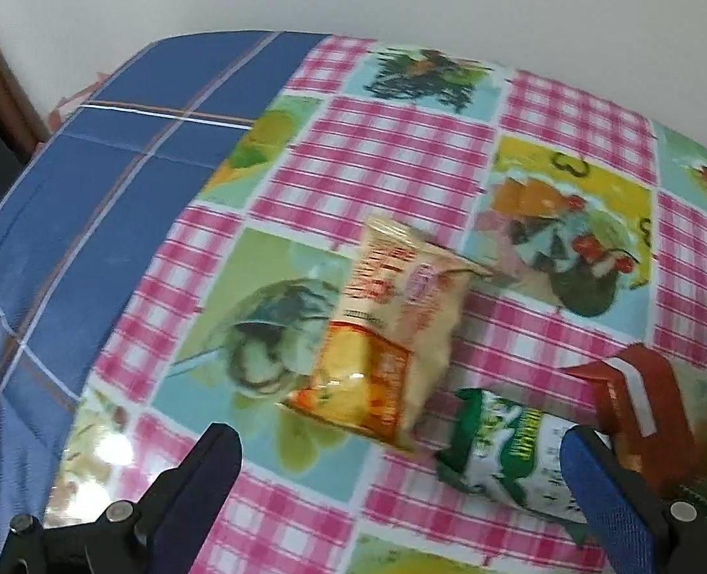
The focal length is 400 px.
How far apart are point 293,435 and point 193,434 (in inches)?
2.06

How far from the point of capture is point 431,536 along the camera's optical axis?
0.146 metres

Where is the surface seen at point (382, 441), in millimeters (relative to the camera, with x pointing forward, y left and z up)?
(147, -11, -60)

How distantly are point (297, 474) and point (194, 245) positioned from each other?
0.146 metres

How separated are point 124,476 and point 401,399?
0.155 metres

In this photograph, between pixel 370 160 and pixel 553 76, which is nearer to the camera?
pixel 370 160

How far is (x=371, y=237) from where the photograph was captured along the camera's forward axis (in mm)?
189

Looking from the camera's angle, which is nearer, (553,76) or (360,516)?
(360,516)

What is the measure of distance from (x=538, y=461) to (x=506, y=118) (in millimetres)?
227

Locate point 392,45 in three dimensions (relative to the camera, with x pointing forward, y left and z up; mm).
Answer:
(304, -28, 215)

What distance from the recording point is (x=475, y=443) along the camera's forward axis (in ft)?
0.466

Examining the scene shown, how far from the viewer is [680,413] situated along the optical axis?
13.2 centimetres

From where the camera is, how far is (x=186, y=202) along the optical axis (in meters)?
0.249

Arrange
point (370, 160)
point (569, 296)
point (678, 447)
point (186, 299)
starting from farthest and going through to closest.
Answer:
1. point (370, 160)
2. point (186, 299)
3. point (569, 296)
4. point (678, 447)

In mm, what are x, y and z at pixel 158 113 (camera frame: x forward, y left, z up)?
(312, 184, 162)

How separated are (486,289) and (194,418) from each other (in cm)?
16.3

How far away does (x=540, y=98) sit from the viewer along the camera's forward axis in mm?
258

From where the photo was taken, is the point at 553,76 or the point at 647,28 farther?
the point at 553,76

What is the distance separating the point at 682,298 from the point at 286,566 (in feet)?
0.863

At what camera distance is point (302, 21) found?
1.123 ft

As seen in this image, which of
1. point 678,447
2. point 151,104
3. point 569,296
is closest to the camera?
point 678,447

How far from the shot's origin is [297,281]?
210 millimetres

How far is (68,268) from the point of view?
239 millimetres
